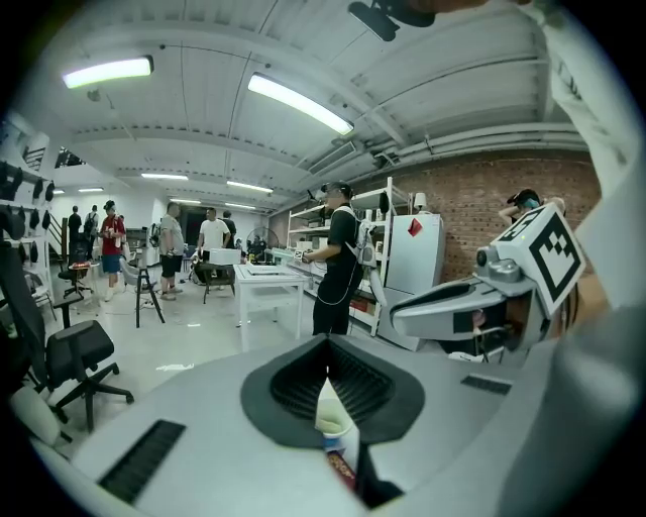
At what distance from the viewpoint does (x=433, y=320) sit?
0.116m

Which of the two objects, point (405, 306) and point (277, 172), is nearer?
point (405, 306)

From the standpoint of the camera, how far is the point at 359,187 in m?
2.811

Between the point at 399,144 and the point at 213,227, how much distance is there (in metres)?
3.515

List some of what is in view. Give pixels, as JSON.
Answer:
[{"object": "cup", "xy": [336, 423]}]

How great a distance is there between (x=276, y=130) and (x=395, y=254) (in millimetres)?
2583

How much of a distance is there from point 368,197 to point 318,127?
1.340 m

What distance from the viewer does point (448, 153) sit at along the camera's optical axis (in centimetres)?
141.8

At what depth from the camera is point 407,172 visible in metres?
2.049

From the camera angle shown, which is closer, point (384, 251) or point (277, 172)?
point (384, 251)

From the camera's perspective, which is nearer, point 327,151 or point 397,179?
point 397,179

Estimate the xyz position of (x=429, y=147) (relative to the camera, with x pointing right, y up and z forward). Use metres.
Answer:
(1.388, 1.460, 1.477)

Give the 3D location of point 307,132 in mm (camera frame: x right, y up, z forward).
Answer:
(-249, 2027, 2008)

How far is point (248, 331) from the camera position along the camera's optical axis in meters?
1.628

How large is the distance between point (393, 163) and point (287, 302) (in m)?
2.434

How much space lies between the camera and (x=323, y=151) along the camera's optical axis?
8.217 feet

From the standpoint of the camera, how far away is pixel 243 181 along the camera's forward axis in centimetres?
397.0

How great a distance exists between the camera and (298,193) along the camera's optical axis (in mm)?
4689
